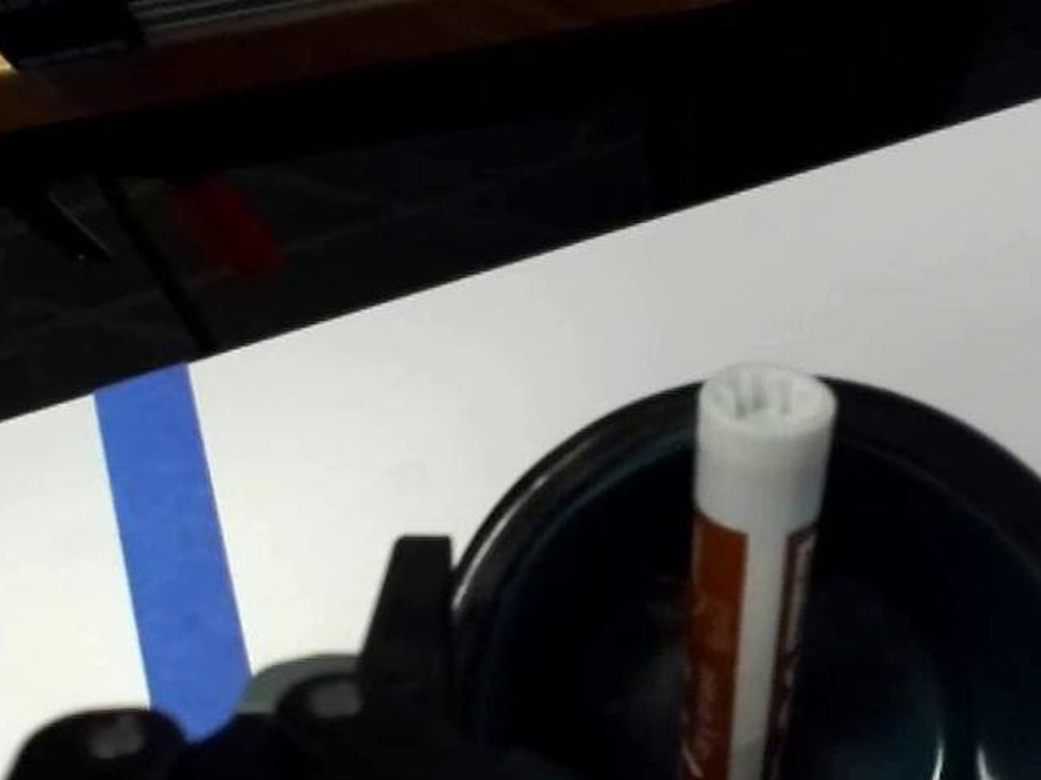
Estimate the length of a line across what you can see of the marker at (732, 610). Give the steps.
Actual span ≈ 1.7 cm
Edge pixels: (688, 605), (801, 618)
Span in the image = √((801 - 688)² + (618 - 605)²) = 114 px
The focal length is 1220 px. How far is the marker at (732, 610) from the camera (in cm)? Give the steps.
Depth = focal length × actual span / span in the image = 1220 × 1.7 / 114 = 18.2 cm
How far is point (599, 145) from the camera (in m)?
1.117
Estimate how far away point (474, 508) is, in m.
0.277
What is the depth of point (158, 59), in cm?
34.5
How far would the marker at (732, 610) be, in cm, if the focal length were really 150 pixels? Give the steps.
Depth = focal length × actual span / span in the image = 150 × 1.7 / 114 = 2.2 cm
